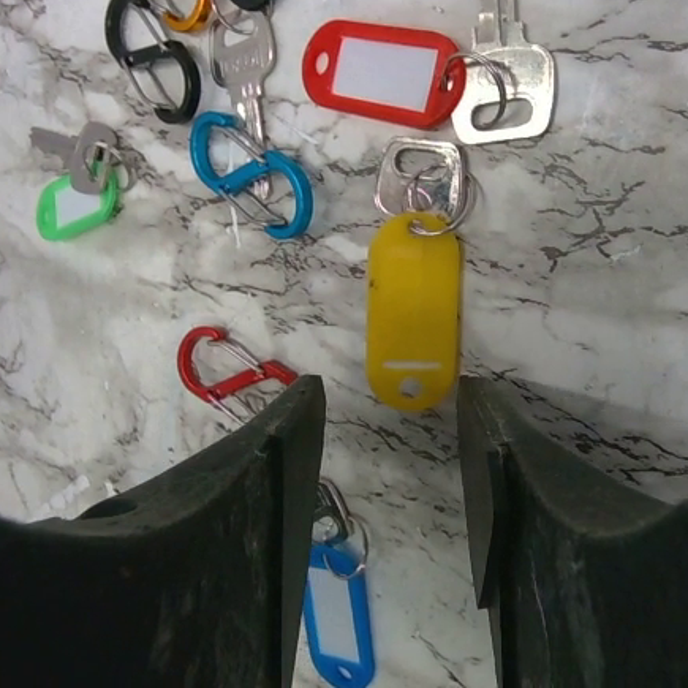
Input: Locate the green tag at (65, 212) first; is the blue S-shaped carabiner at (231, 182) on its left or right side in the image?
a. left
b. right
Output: b.
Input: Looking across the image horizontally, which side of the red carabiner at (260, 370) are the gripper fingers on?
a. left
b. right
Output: b.
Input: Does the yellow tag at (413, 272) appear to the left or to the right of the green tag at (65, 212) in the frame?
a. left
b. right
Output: b.
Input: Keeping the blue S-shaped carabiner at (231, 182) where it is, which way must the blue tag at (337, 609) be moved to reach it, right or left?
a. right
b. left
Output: b.
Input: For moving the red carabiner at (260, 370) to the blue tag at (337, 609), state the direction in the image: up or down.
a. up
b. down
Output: b.
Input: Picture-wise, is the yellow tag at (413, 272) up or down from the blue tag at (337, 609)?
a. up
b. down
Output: a.
